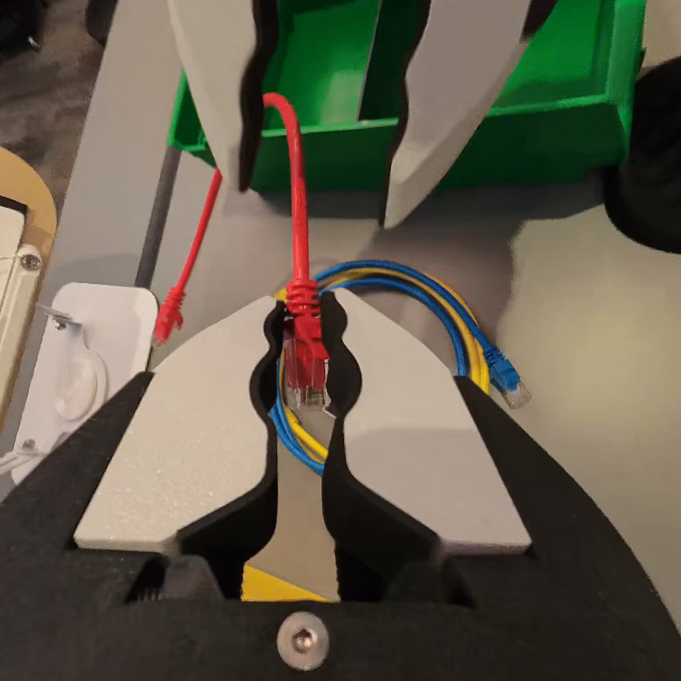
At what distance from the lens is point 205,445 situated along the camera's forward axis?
0.077 meters

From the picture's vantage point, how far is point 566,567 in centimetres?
6.4

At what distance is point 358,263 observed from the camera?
335 mm

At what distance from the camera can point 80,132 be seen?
5.637 ft

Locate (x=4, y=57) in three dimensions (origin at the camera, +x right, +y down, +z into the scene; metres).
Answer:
(-1.694, -1.419, 2.072)

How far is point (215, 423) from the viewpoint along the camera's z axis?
81 mm

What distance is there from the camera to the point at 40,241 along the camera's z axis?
314mm

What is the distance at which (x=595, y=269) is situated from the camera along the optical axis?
295 mm

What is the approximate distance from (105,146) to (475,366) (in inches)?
19.41

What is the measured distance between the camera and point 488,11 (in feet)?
0.318

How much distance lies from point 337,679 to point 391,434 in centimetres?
4.0

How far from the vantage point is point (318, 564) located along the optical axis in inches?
12.83

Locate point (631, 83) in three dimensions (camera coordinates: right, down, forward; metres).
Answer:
(0.161, -0.145, 0.258)

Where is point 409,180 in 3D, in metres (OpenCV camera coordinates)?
(0.018, -0.043, 0.121)
